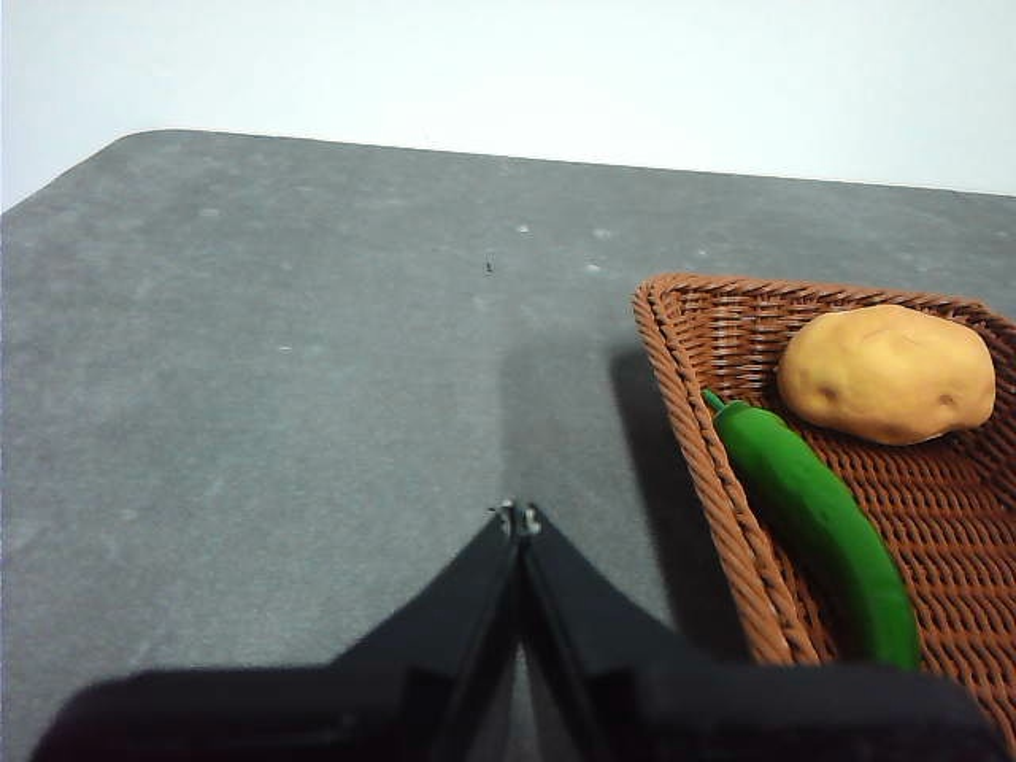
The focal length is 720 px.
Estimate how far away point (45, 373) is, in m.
0.347
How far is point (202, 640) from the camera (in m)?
0.235
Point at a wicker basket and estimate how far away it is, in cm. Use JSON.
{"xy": [699, 413], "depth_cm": 26.6}
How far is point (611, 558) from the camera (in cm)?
28.2
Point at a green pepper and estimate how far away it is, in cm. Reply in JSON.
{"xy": [816, 524], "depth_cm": 26.0}
